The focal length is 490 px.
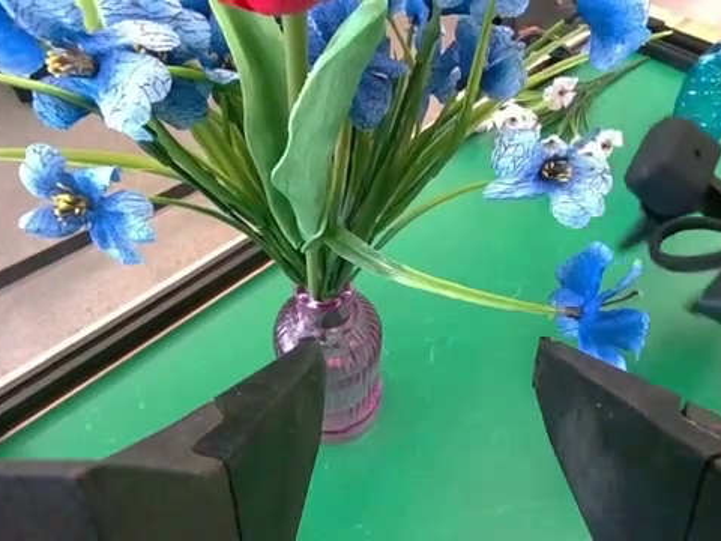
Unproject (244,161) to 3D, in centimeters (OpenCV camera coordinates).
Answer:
(-3.6, -3.4, 15.3)

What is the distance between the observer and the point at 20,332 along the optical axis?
1344mm

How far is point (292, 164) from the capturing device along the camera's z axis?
0.401ft

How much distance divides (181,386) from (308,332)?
0.482 feet

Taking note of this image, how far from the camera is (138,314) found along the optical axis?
14.21 inches

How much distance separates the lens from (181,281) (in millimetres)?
379

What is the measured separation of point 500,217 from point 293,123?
36.7 cm

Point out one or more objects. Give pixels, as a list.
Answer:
- pink vase [331,362]

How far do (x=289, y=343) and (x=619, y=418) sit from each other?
0.191 meters

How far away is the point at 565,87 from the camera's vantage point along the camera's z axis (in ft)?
1.641

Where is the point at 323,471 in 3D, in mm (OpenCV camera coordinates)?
(-23, 125, 304)

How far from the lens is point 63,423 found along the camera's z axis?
32.4 cm

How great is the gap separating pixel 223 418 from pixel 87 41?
0.083 metres

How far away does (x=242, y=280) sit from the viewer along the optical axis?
15.68 inches

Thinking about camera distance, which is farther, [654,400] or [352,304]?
[352,304]

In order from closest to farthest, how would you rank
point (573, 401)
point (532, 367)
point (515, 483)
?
point (573, 401) → point (515, 483) → point (532, 367)

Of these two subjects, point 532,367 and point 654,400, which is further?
point 532,367

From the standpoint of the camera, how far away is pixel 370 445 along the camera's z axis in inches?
12.35
